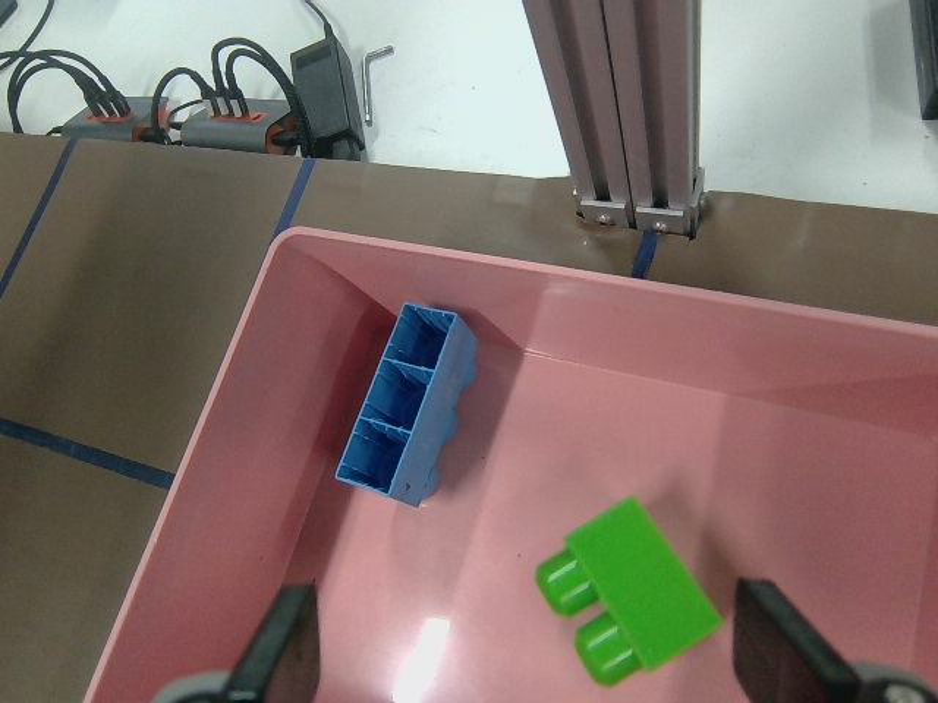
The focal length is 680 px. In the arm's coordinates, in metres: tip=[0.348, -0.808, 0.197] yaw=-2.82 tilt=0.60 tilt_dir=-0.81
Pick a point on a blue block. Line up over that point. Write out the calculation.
Blue block: pixel (431, 330)
Where the gripper would land: (603, 621)
Offset right in the image ≈ -0.077 m
Offset up in the image ≈ 0.149 m
Image right, in the arm's axes = (cos(yaw), sin(yaw)) = (cos(-2.82), sin(-2.82)) = (-0.949, -0.316)
Image up, in the arm's axes = (-sin(yaw), cos(yaw)) = (0.316, -0.949)
Move = offset right × image right + offset up × image up = -0.077 × (-0.949, -0.316) + 0.149 × (0.316, -0.949) = (0.120, -0.117) m
New position = tip + move = (0.348, -0.808) + (0.120, -0.117) = (0.468, -0.925) m
Length of the move = √(0.120² + (-0.117)²) = 0.168 m
Lined up before moving (within 0.02 m)? 0.168 ≥ 0.02, so no
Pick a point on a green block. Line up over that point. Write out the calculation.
Green block: pixel (617, 563)
Where the gripper would land: (603, 621)
Offset right in the image ≈ 0.009 m
Offset up in the image ≈ 0.023 m
Image right, in the arm's axes = (cos(yaw), sin(yaw)) = (cos(-2.82), sin(-2.82)) = (-0.949, -0.316)
Image up, in the arm's axes = (-sin(yaw), cos(yaw)) = (0.316, -0.949)
Move = offset right × image right + offset up × image up = 0.009 × (-0.949, -0.316) + 0.023 × (0.316, -0.949) = (-0.001, -0.025) m
New position = tip + move = (0.348, -0.808) + (-0.001, -0.025) = (0.347, -0.833) m
Length of the move = √((-0.001)² + (-0.025)²) = 0.025 m
Lined up before moving (within 0.02 m)? 0.025 ≥ 0.02, so no
